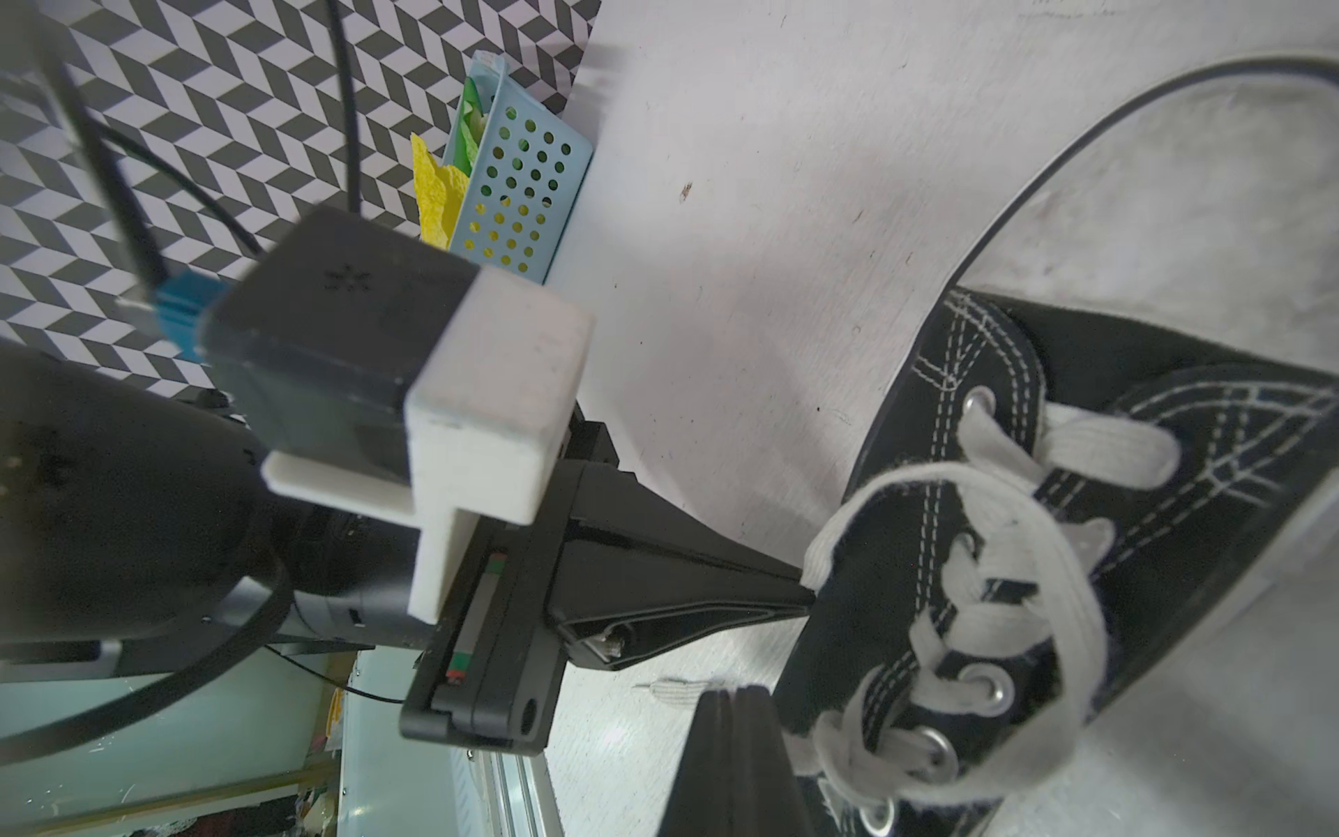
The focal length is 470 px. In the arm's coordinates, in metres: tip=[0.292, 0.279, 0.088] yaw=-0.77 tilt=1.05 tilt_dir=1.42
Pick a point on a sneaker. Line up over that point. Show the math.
Sneaker: pixel (1095, 478)
Going straight down, the gripper lands at: (846, 675)
Offset right in the picture ≈ 0.063 m
Offset up in the picture ≈ 0.040 m
Picture right, in the arm's axes = (cos(yaw), sin(yaw)) = (cos(-0.77), sin(-0.77)) = (0.718, -0.696)
Picture up, in the arm's axes = (-sin(yaw), cos(yaw)) = (0.696, 0.718)
Move = offset right · picture right + offset up · picture up = 0.063 · (0.718, -0.696) + 0.040 · (0.696, 0.718) = (0.073, -0.015) m
Goal = tip + move = (0.292, 0.279) + (0.073, -0.015) = (0.365, 0.264) m
Distance to move = √(0.073² + (-0.015)²) = 0.075 m
Lined up before moving (within 0.02 m)? 0.075 ≥ 0.02, so no
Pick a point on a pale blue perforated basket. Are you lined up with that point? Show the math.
Pale blue perforated basket: pixel (532, 164)
Going straight down, the gripper lands at: (846, 675)
Offset right in the picture ≈ -0.228 m
Offset up in the picture ≈ 0.327 m
Picture right, in the arm's axes = (cos(yaw), sin(yaw)) = (cos(-0.77), sin(-0.77)) = (0.718, -0.696)
Picture up, in the arm's axes = (-sin(yaw), cos(yaw)) = (0.696, 0.718)
Move = offset right · picture right + offset up · picture up = -0.228 · (0.718, -0.696) + 0.327 · (0.696, 0.718) = (0.064, 0.393) m
Goal = tip + move = (0.292, 0.279) + (0.064, 0.393) = (0.356, 0.672) m
Distance to move = √(0.064² + 0.393²) = 0.398 m
Lined up (within 0.02 m)? 0.398 ≥ 0.02, so no
